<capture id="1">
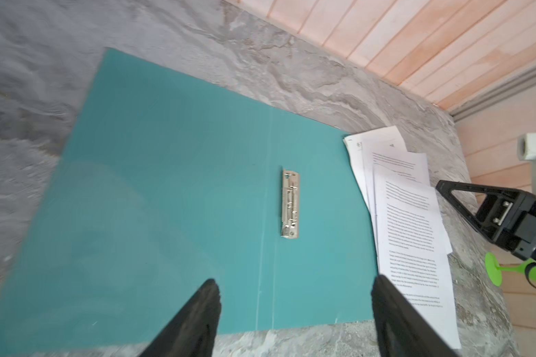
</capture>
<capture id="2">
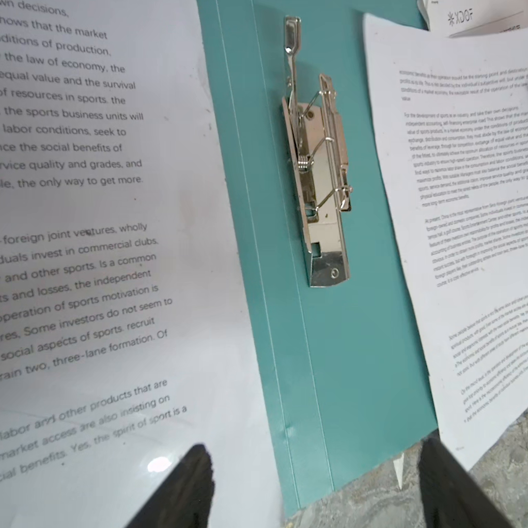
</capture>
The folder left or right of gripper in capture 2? Right.
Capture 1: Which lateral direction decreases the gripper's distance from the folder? Left.
